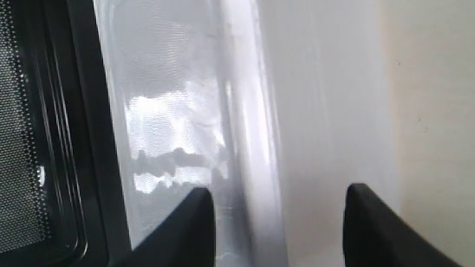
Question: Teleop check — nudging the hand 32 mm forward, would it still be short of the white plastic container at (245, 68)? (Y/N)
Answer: N

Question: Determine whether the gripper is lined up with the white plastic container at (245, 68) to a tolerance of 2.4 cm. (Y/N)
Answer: N

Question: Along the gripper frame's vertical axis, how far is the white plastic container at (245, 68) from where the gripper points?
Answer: 39 mm up

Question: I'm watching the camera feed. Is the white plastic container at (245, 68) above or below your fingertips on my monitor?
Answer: above

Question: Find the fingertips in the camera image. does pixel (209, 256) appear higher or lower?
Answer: lower

